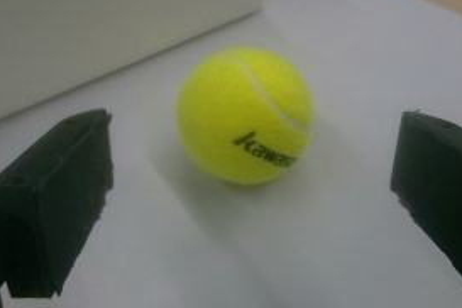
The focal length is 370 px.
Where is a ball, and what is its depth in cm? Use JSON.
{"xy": [246, 114], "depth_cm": 15.4}
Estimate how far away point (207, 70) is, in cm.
16.8
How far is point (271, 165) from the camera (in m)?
0.163
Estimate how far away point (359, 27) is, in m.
0.299
